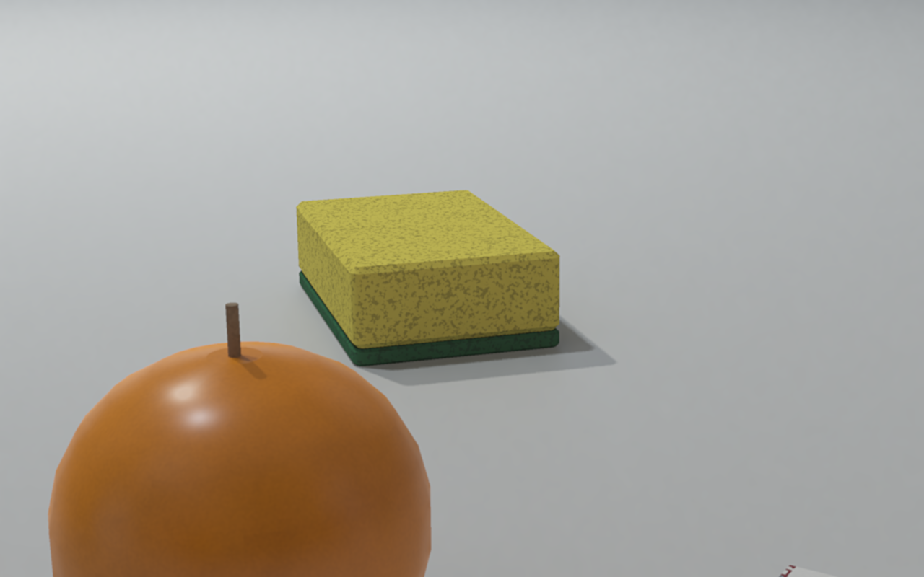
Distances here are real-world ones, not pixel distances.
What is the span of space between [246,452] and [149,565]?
0.025 meters

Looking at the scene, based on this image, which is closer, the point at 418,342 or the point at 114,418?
the point at 114,418

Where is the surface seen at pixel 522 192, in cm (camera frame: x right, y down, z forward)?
(3.1, -4.9, 75.0)

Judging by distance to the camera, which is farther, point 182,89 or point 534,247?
point 182,89

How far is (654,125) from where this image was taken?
0.951m

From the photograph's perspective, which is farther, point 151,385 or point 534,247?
point 534,247

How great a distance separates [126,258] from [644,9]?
128.6 cm

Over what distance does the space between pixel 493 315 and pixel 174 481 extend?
9.72 inches

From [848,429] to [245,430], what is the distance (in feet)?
0.739

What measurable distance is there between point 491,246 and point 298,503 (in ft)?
0.837

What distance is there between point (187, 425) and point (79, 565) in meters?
0.032

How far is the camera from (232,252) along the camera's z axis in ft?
2.085

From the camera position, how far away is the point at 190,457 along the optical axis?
0.829 feet

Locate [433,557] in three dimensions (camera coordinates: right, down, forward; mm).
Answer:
(-7, 64, 345)

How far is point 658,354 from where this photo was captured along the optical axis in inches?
19.34

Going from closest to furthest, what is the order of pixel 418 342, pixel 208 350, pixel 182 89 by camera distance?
pixel 208 350
pixel 418 342
pixel 182 89

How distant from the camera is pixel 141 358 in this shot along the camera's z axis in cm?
49.3

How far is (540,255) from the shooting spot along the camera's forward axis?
19.28 inches

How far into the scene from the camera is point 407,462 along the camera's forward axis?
10.78 inches

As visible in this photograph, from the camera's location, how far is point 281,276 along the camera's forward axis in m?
0.595

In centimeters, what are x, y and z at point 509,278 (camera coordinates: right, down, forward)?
(1.6, -0.4, 48.7)

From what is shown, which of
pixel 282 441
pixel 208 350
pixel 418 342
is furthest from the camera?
pixel 418 342

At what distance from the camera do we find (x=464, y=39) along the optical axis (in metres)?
1.492
